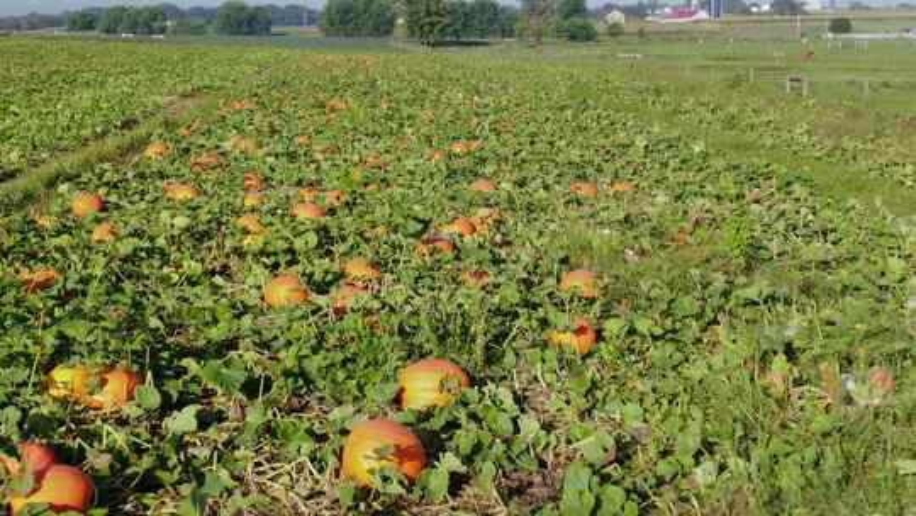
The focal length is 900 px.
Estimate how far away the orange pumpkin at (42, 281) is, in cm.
518.9
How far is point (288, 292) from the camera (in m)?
5.14
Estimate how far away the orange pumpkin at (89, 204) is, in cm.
734.0
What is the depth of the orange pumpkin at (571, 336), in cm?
462.1
